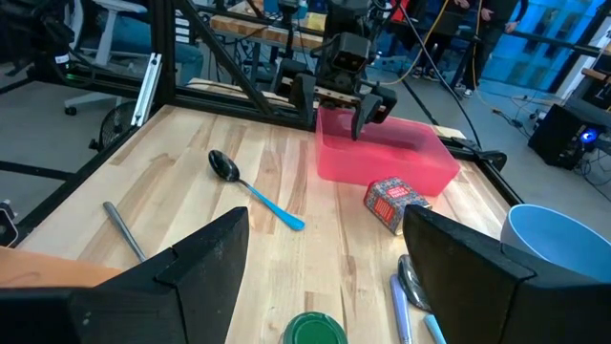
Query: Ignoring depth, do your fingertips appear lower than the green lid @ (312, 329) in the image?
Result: no
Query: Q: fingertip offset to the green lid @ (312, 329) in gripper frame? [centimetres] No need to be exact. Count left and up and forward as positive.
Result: [0, -12, 6]
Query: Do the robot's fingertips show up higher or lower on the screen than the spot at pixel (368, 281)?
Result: higher
